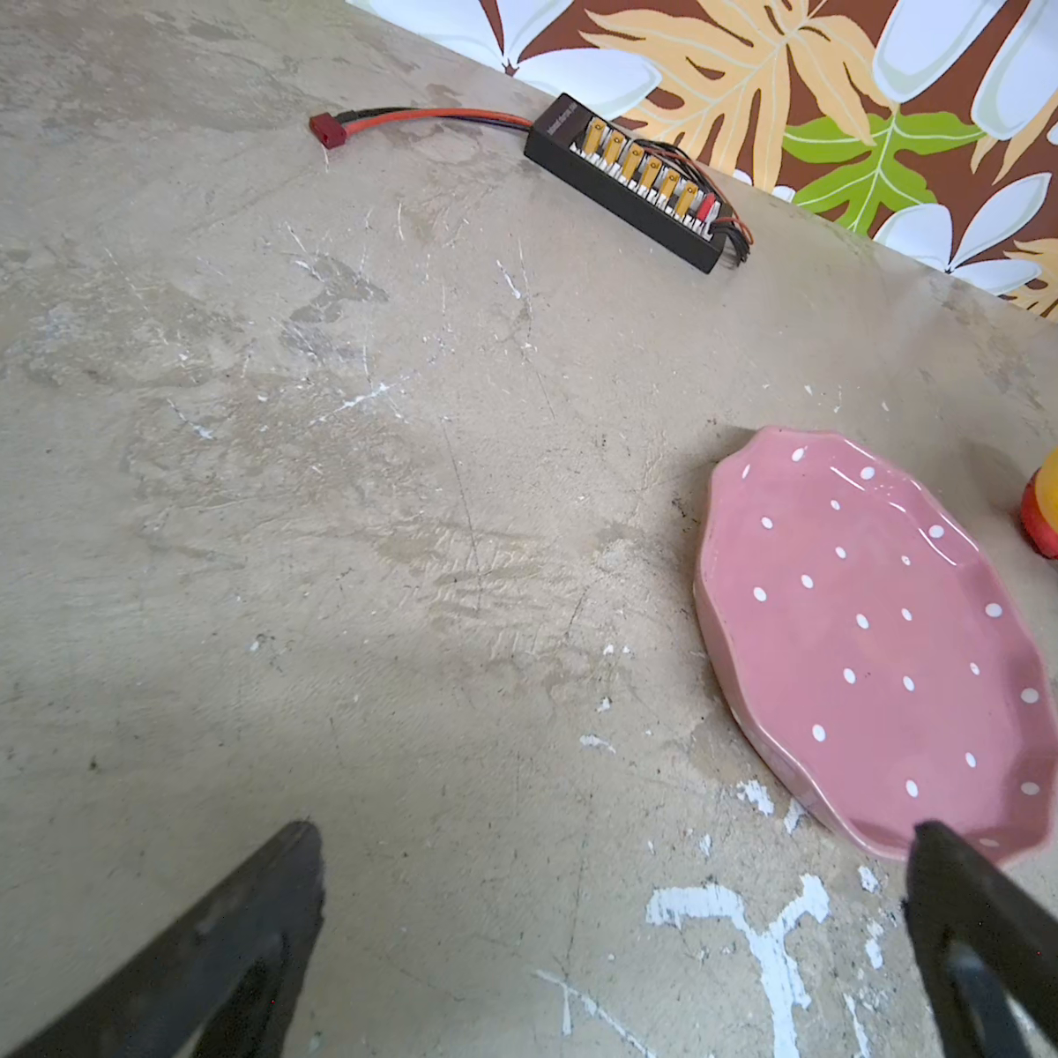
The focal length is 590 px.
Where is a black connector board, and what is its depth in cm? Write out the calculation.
Position in the image: (633, 178)
Opposite edges: (539, 117), (725, 239)
Size in the image = sqrt((725 - 539)^2 + (239 - 117)^2) = 222 px
Actual size ≈ 13.7 cm
Depth = focal length * actual size / size in the image = 590 * 13.7 / 222 = 36.4 cm
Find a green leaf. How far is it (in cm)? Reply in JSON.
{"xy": [875, 182], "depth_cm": 56.8}
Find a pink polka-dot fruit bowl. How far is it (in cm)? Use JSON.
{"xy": [875, 655], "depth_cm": 26.6}
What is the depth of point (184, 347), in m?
0.209
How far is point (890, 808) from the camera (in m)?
0.229
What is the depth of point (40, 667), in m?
0.149
